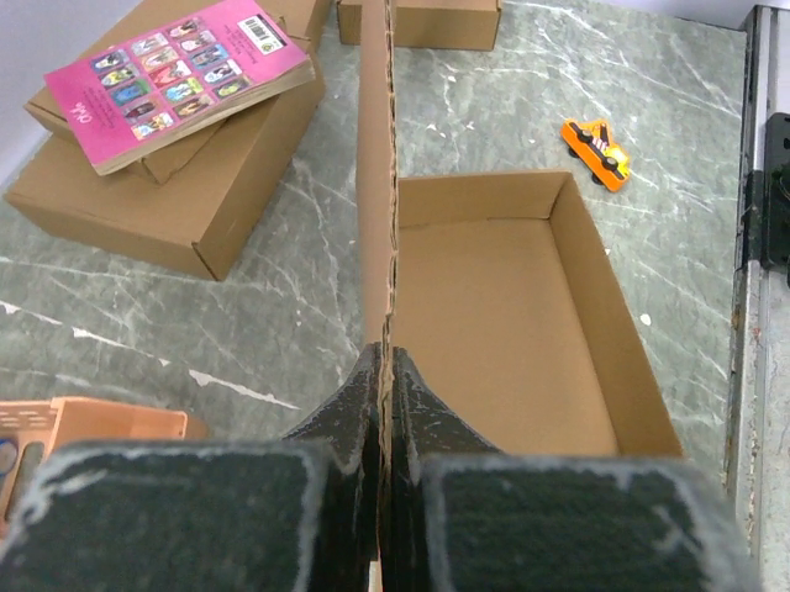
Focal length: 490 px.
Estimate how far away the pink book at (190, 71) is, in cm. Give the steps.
Real size ≈ 19.5 cm
Edges: (71, 126), (280, 30)
Apparent size = sqrt((280 - 71)^2 + (126 - 30)^2) = 230 px
Distance = focal length * real size / apparent size = 490 * 19.5 / 230 = 41.5 cm
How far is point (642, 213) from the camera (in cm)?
47.0
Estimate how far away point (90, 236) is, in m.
0.432
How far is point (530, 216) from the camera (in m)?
0.464
